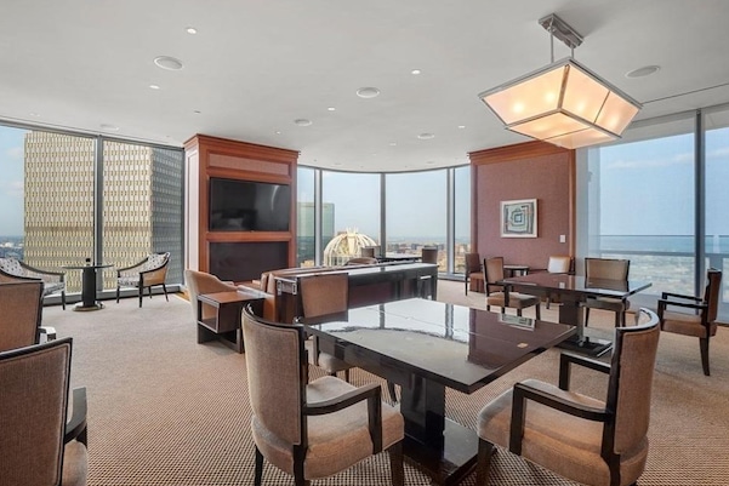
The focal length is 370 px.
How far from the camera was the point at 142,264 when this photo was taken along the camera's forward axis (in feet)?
21.9

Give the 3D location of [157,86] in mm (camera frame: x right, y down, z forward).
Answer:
(-2392, -1804, 4135)

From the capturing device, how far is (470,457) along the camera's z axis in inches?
77.8

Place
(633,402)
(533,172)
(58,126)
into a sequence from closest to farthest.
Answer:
(633,402) → (58,126) → (533,172)

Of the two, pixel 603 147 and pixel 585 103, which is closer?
pixel 585 103

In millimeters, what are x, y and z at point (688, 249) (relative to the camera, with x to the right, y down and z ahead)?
(4594, 82, 5298)

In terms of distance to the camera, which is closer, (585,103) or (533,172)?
(585,103)

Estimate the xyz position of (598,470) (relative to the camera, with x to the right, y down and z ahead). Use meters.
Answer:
(0.89, 0.87, 1.42)

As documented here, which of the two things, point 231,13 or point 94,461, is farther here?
point 231,13

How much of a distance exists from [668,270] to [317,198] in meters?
7.12

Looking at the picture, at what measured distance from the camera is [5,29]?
9.53ft

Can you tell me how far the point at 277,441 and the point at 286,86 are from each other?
12.4ft

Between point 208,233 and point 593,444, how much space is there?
20.5 feet

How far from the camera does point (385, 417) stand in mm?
1653

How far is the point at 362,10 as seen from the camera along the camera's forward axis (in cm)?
274

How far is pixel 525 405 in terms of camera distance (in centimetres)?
160

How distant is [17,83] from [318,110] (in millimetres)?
3408

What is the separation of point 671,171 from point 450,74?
3946 millimetres

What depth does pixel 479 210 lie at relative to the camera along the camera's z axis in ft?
26.2

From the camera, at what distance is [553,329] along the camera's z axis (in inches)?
85.0

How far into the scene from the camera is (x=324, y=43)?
10.6ft

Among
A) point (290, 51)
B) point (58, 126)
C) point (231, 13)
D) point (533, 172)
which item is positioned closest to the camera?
point (231, 13)

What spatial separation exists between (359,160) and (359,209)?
6.71ft
